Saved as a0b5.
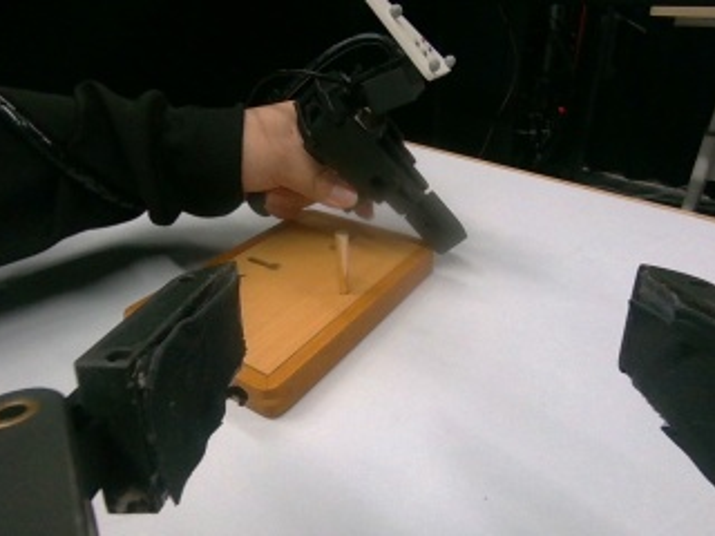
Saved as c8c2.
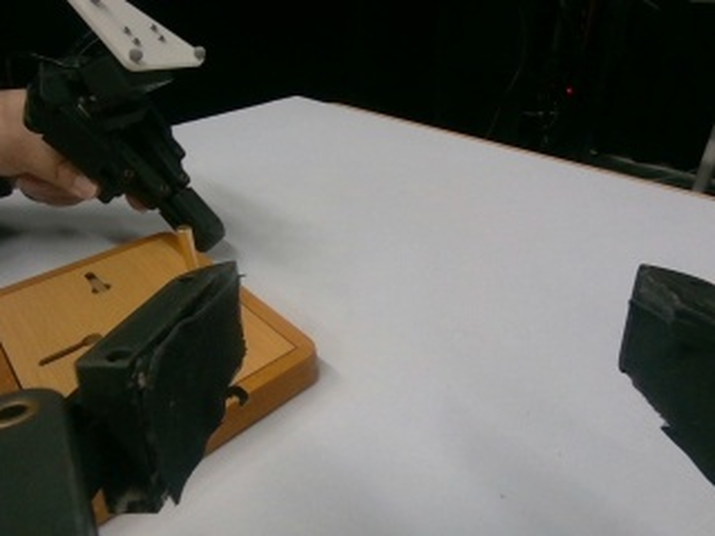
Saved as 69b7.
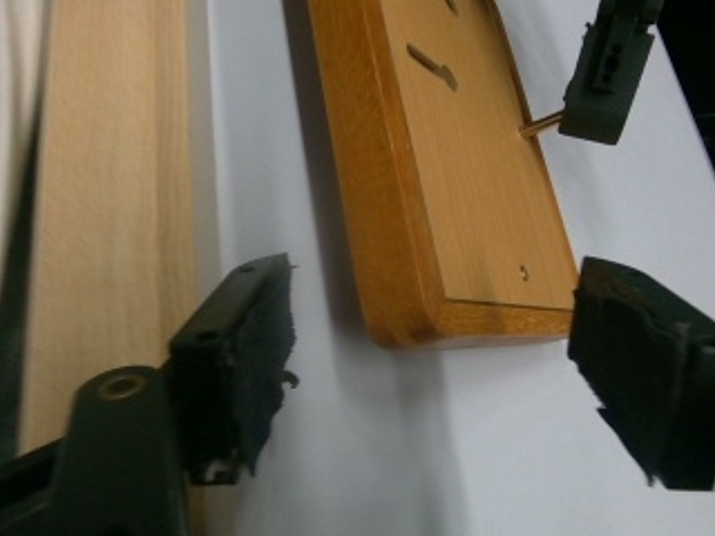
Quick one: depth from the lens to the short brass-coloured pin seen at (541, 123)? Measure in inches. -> 8
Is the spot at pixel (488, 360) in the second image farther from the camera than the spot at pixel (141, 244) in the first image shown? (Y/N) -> N
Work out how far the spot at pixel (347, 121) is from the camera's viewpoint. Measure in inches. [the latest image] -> 5
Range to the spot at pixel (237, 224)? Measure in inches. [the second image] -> 16
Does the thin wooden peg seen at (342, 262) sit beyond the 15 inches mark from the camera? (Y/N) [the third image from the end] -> N
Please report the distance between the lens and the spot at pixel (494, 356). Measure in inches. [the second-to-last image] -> 10
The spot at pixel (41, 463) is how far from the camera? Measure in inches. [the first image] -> 2
